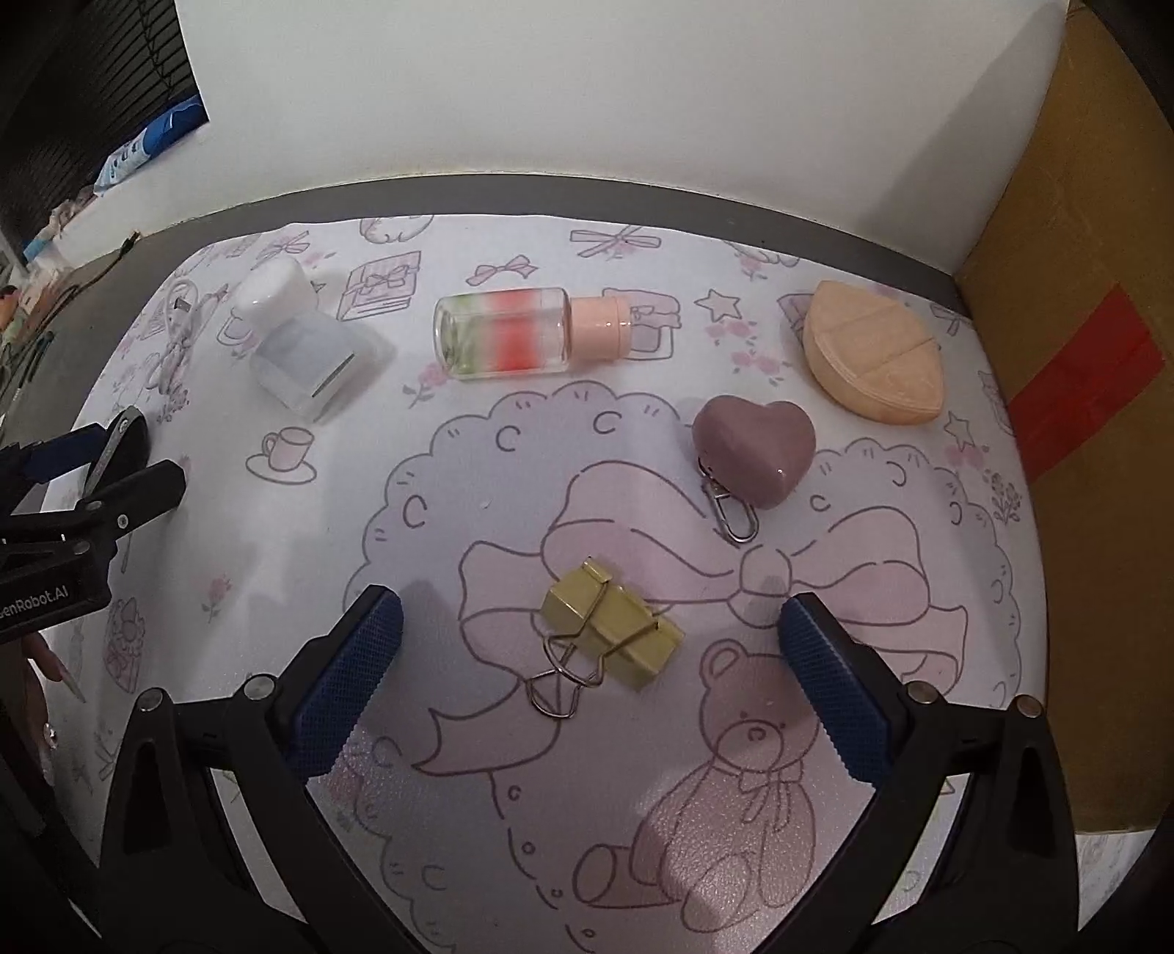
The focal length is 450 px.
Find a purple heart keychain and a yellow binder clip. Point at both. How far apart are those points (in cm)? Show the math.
Purple heart keychain: at (756, 448), depth ~ 11.1 cm
Yellow binder clip: at (608, 630), depth ~ 9.7 cm
Offset in the image plane ~ 5.7 cm
Depth offset = 11.1 - 9.7 = 1.4 cm
Straight-line distance = sqrt(offset in the image plane**2 + depth offset**2) = sqrt(5.7**2 + 1.4**2) = 5.9 cm
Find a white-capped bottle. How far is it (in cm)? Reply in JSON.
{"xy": [304, 344], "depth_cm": 14.0}
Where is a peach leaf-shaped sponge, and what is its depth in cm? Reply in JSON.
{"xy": [872, 360], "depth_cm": 13.3}
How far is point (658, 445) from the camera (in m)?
0.135
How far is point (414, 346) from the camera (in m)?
0.154
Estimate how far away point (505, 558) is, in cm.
11.8
